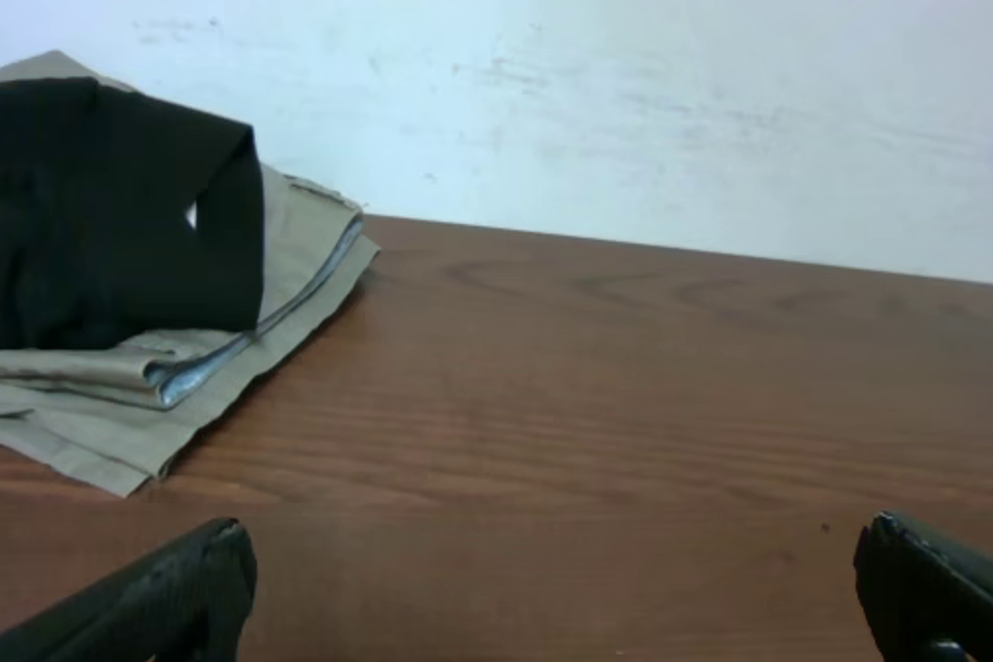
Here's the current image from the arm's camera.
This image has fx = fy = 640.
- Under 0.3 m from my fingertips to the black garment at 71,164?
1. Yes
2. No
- 2. No
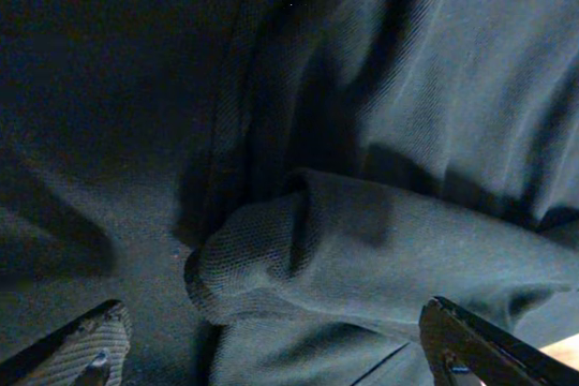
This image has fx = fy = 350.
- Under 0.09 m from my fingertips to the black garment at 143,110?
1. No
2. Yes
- 2. Yes
